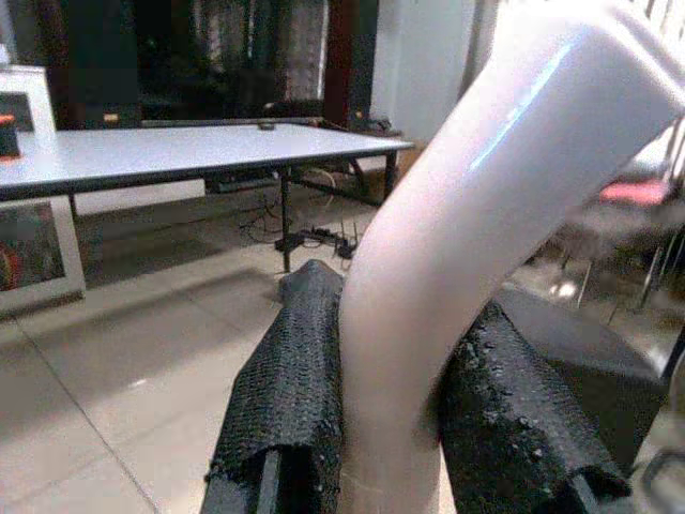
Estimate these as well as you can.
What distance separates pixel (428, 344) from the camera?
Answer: The camera is 6.8 centimeters from pixel (428, 344).
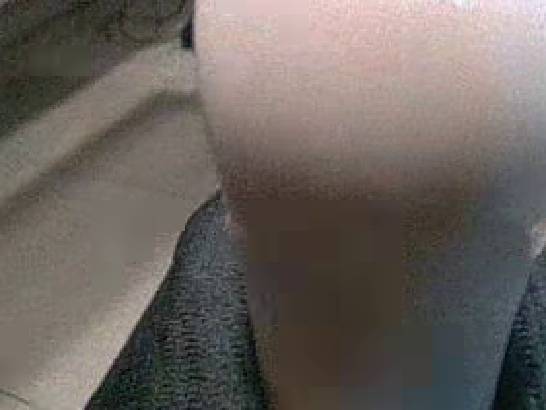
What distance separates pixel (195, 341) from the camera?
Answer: The camera is 6.5 centimeters from pixel (195, 341).
